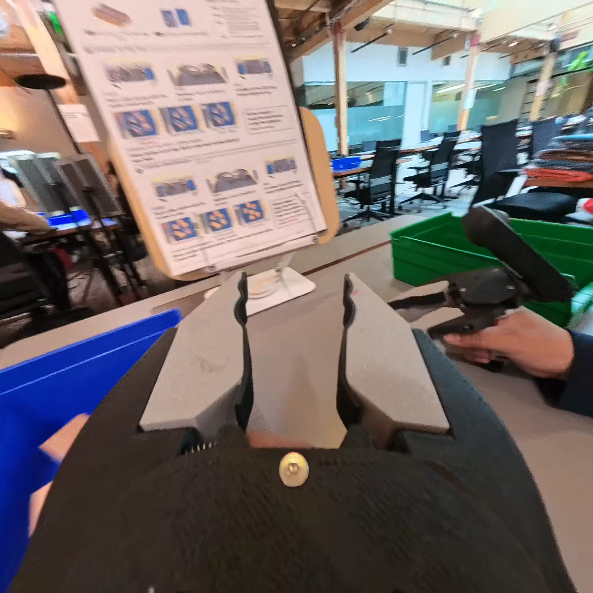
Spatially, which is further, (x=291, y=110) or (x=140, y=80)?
(x=291, y=110)

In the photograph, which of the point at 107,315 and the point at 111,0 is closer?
the point at 111,0

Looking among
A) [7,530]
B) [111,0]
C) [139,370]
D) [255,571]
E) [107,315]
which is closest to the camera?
[255,571]

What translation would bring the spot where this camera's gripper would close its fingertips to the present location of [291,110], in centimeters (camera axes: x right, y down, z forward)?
(-0.8, -30.7, 27.7)

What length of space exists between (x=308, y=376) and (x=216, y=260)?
22.8cm

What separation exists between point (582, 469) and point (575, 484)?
18 millimetres

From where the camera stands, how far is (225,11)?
37.1 centimetres

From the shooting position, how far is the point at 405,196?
4302mm

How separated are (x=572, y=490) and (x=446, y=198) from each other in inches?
193.25

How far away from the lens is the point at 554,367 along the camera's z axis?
25.6 centimetres

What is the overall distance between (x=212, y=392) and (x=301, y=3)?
670.9cm

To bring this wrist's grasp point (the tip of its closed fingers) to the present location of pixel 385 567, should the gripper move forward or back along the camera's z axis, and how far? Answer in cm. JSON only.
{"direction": "back", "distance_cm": 11.4}

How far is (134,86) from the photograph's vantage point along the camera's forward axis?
1.103 ft

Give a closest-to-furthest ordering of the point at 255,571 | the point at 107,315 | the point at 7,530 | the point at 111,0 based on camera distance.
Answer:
the point at 255,571 → the point at 7,530 → the point at 111,0 → the point at 107,315

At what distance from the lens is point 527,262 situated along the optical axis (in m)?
0.23

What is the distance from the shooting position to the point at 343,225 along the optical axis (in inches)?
140.58

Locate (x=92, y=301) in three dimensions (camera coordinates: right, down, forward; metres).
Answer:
(-1.987, 0.053, 2.419)

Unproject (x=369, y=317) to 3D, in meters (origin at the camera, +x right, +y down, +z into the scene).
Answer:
(0.029, 0.008, 0.097)

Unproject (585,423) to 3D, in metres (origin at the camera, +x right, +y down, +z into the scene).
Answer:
(0.292, 0.128, 0.251)

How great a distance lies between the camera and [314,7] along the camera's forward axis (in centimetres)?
451.3

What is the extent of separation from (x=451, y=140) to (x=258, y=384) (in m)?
4.15

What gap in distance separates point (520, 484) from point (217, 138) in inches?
18.42

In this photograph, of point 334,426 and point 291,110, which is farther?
point 291,110

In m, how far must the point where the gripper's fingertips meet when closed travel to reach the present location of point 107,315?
0.59

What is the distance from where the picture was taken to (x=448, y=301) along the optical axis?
0.32 meters

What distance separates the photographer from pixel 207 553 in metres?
0.04

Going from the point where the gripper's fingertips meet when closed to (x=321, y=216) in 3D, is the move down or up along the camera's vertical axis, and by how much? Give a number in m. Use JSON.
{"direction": "up", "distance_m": 0.138}
